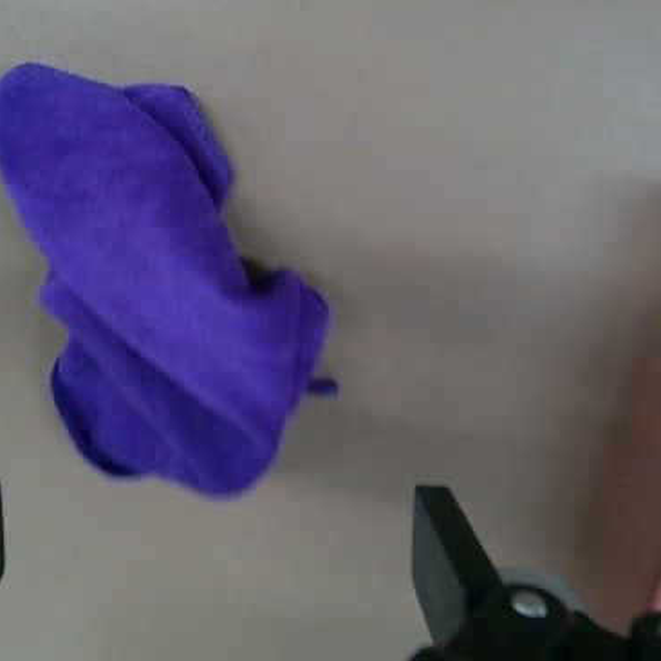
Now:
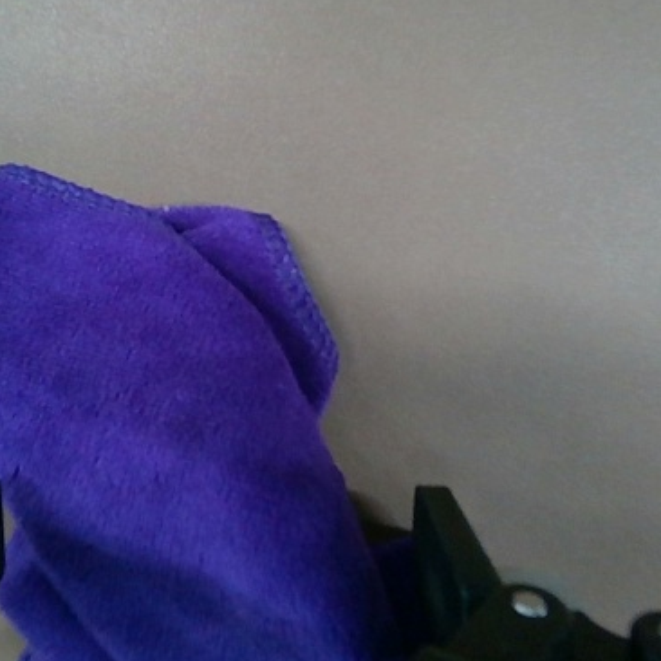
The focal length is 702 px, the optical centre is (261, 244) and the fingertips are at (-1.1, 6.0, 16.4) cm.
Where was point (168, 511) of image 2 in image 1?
[127, 237]
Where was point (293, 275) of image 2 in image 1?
[198, 121]
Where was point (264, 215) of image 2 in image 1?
[180, 87]
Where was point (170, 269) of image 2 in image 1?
[124, 118]
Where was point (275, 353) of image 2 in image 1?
[185, 161]
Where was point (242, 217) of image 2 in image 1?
[167, 89]
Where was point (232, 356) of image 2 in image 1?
[160, 161]
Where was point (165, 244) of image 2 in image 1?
[121, 104]
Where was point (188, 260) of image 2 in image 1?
[135, 113]
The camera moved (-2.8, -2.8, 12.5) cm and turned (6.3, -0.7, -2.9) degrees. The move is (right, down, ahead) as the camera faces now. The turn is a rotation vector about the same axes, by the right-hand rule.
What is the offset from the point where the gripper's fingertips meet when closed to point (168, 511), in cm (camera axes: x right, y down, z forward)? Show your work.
Match in image 1: (127, 237)
Lens distortion: small
Without the rotation = (127, 237) rotated by (-6.3, 0.7, 2.9) degrees = (134, 308)
Disparity in y = 308 − 511 = -203 px
Pixels from centre = 308 − 244 = 64 px
Depth = (focal length × move down − pixels from centre × move ahead) ÷ disparity = (702 × (-2.8) − 64 × 12.5) ÷ (-203) = (-1965.6 − 800) ÷ (-203) = -2765.6 ÷ (-203) = 13.6 cm
Right of the camera = (x − centre x) × depth ÷ focal length = (168 − 261) × 13.6 ÷ 702 = -1.8 cm
Down from the camera = (y − centre y) × depth ÷ focal length = (511 − 244) × 13.6 ÷ 702 = 5.2 cm
From the fingertips = (right, down, depth) − fingertips = (-1.8, 5.2, 13.6) − (-1.1, 6.0, 16.4) = (-0.7, -0.8, -2.8) cm
Between the fingers? maybe
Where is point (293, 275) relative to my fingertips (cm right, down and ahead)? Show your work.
Match in image 1: (198, 121)
Lens distortion: small
Without the rotation = (198, 121) rotated by (-6.3, 0.7, 2.9) degrees = (212, 197)
Disparity in x = 212 − 293 = -81 px
Pixels from centre = 212 − 261 = -49 px
Depth = (focal length × move right − pixels from centre × move ahead) ÷ disparity = (702 × (-2.8) − (-49) × 12.5) ÷ (-81) = (-1965.6 − (-612.5)) ÷ (-81) = -1353.1 ÷ (-81) = 16.7 cm
Right of the camera = (x − centre x) × depth ÷ focal length = (293 − 261) × 16.7 ÷ 702 = 0.8 cm
Down from the camera = (y − centre y) × depth ÷ focal length = (275 − 244) × 16.7 ÷ 702 = 0.7 cm
From the fingertips = (right, down, depth) − fingertips = (0.8, 0.7, 16.7) − (-1.1, 6.0, 16.4) = (1.9, -5.3, 0.3) cm
Between the fingers? no
